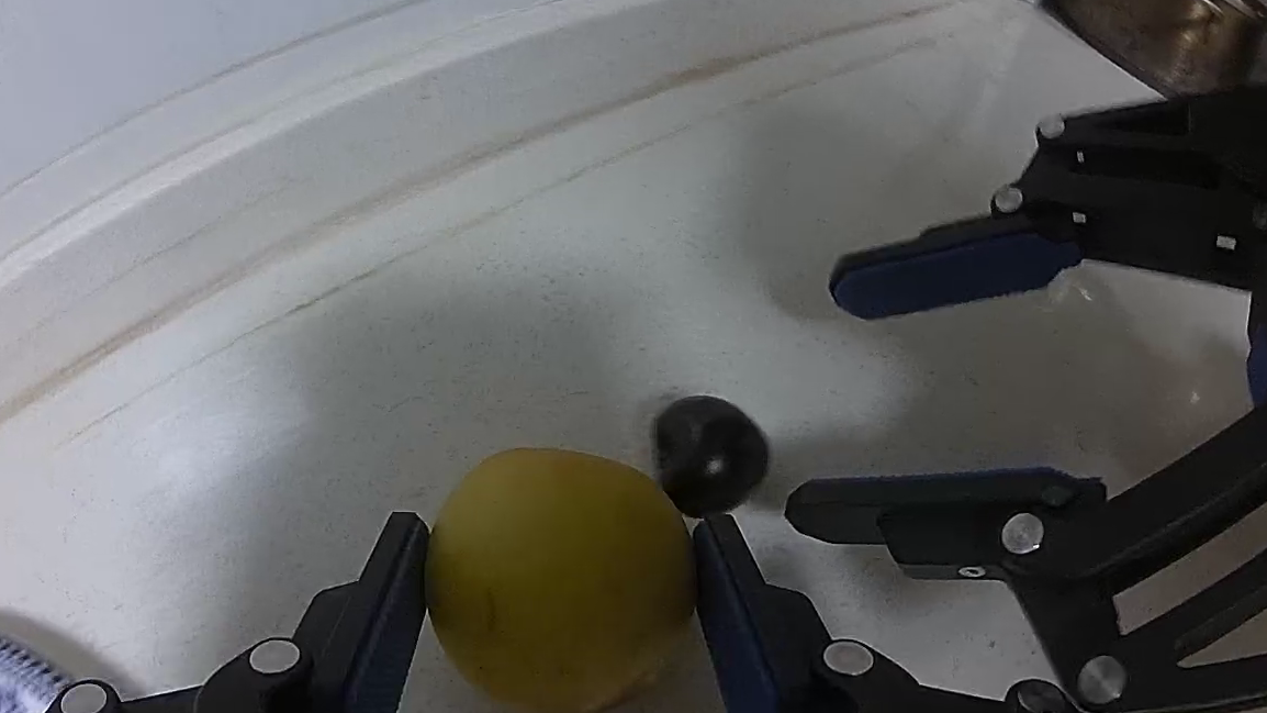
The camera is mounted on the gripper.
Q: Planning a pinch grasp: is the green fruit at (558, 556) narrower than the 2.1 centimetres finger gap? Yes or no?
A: no
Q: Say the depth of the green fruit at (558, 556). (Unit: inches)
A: 4.1 inches
